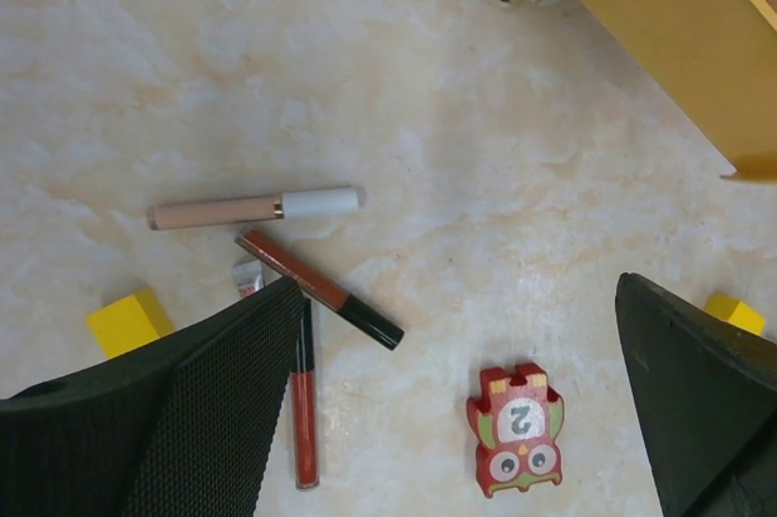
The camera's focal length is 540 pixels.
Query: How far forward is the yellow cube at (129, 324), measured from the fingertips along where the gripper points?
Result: Looks like 4.5 centimetres.
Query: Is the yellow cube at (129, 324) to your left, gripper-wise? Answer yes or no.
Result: yes
